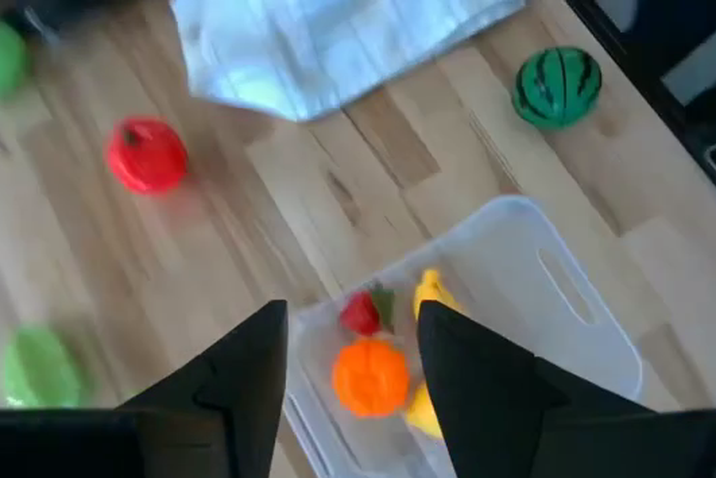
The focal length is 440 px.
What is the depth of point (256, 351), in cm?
7.6
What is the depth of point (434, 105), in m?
0.367
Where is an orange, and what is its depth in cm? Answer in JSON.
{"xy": [370, 372], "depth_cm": 29.6}
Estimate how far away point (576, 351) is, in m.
0.327
